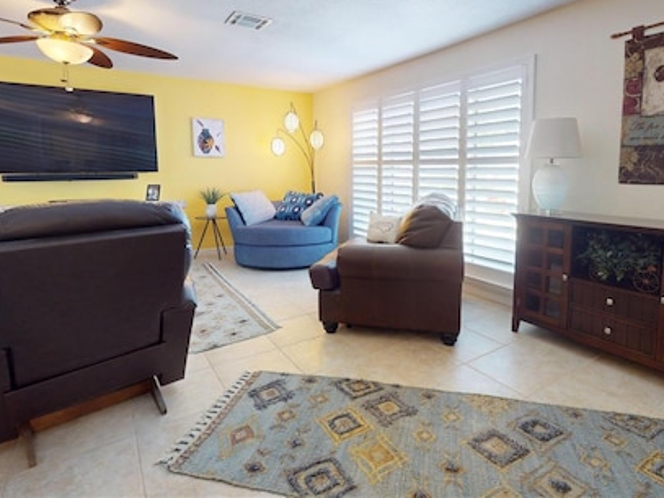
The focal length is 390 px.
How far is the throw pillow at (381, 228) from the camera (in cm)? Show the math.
Endpoints: (367, 228), (398, 228)
Physical size: about 26.6 cm
Size in the image = 398 - 367 = 31 px
Depth = focal length * physical size / size in the image = 390 * 26.6 / 31 = 334.6 cm
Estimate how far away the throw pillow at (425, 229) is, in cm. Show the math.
Endpoints: (400, 226), (452, 226)
Physical size: about 34.2 cm
Size in the image = 452 - 400 = 52 px
Depth = focal length * physical size / size in the image = 390 * 34.2 / 52 = 256.5 cm
